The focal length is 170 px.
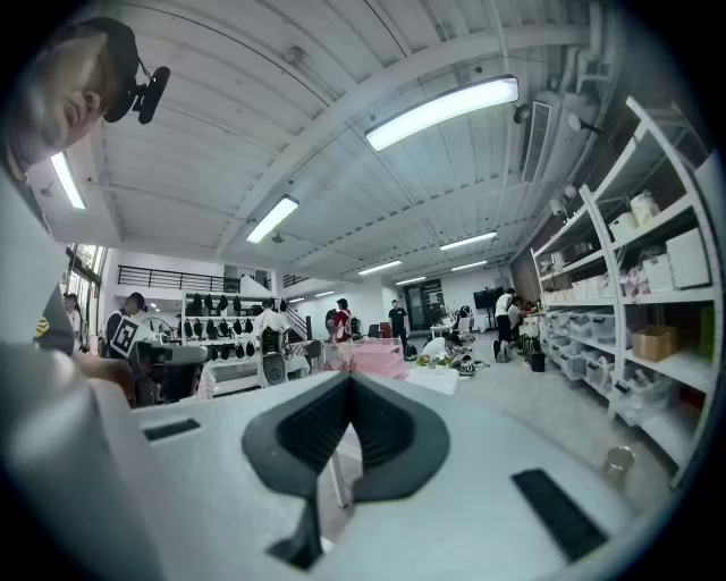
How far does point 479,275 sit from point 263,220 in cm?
647.8

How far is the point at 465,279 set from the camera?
5509 mm

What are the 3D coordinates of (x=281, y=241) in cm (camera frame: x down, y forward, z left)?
(-76.8, 248.5, 113.8)

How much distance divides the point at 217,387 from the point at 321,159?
12.571ft

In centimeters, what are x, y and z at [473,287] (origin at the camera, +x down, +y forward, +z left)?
(-11.2, 537.2, -415.9)

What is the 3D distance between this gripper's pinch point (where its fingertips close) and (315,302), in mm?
6708

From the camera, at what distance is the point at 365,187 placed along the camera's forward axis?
6.783 ft

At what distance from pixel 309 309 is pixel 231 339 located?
425.8 cm

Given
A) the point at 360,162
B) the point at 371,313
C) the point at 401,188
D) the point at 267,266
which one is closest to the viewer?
the point at 360,162

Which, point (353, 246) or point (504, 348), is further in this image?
point (353, 246)

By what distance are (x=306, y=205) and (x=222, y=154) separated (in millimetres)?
1287

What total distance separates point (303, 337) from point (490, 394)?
6.467m

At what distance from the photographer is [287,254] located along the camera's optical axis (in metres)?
3.931

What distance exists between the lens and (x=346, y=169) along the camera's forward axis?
173.2 centimetres

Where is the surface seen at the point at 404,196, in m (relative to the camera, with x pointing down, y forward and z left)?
(-1.383, 2.295, -0.717)

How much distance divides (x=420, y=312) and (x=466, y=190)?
474.3 cm

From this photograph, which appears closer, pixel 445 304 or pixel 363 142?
pixel 363 142

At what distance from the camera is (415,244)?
13.442 ft

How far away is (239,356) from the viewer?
8.284 ft

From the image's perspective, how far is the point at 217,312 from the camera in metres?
2.526

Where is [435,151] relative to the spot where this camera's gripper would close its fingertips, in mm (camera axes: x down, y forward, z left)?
(-1583, 1376, -878)

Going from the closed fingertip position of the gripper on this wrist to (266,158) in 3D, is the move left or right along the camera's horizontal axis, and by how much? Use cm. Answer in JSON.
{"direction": "left", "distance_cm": 90.8}

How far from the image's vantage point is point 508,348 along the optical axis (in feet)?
8.363

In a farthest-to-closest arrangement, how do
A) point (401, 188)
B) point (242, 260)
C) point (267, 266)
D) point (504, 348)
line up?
point (267, 266)
point (242, 260)
point (504, 348)
point (401, 188)

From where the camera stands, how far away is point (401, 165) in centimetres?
170.1

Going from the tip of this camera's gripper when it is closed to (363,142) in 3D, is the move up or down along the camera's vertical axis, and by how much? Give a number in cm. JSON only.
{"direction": "up", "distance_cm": 151.7}
